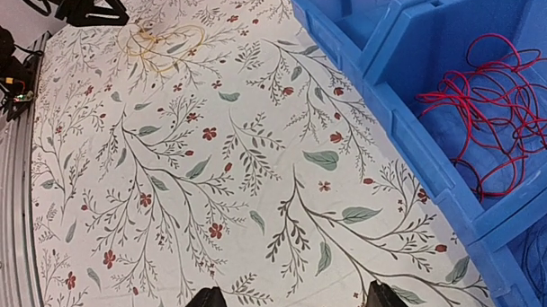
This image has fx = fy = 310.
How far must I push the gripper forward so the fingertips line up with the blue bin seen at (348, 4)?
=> 0.325 m
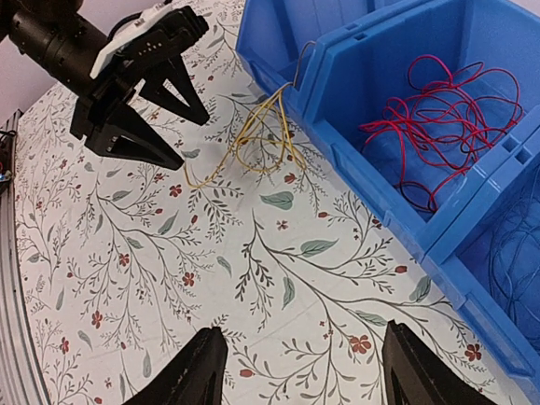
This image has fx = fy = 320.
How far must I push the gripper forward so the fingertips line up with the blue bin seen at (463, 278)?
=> 0.071 m
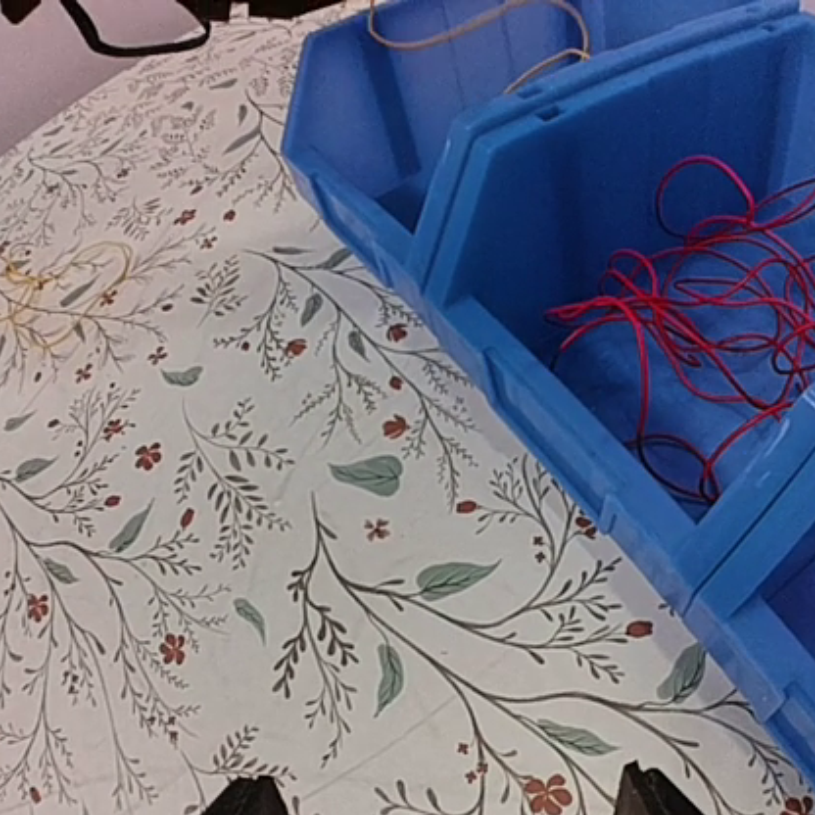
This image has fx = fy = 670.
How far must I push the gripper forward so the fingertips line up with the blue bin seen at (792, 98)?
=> 0.257 m
